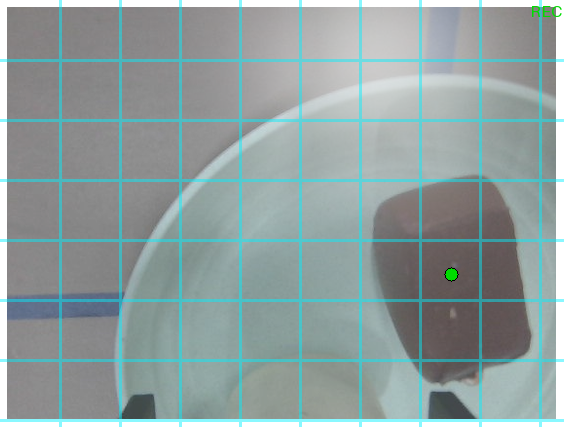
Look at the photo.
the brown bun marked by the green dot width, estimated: 4.1 cm
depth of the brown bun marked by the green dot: 12.5 cm
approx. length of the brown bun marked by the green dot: 6.1 cm
